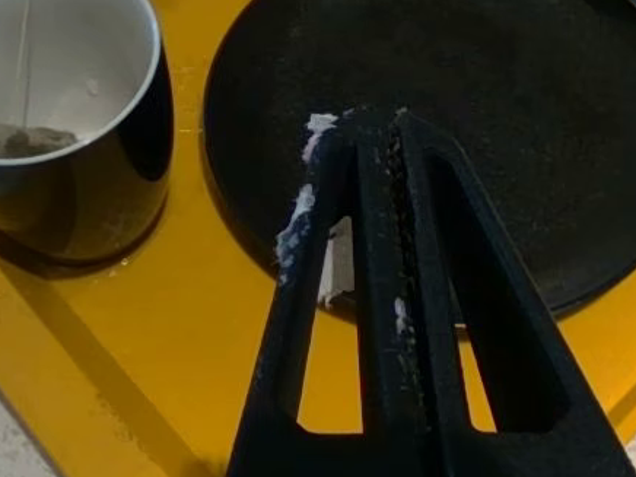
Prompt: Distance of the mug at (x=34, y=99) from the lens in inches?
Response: About 14.3 inches

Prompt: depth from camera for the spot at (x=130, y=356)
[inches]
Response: About 14.2 inches

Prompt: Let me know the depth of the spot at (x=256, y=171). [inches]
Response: About 15.1 inches

